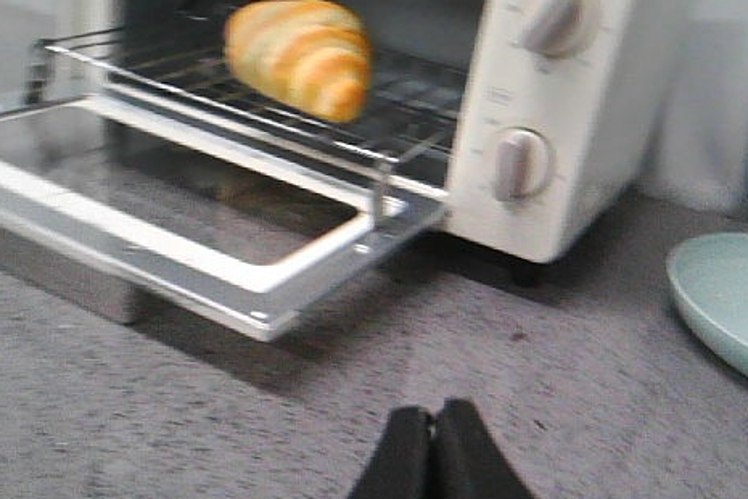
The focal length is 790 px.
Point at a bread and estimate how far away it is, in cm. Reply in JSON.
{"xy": [300, 52], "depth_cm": 42.9}
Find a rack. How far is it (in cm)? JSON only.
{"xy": [161, 68], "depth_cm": 56.8}
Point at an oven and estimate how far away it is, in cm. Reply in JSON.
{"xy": [521, 8], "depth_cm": 37.9}
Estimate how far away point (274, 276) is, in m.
0.342
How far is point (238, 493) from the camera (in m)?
0.265
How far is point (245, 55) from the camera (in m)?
0.445
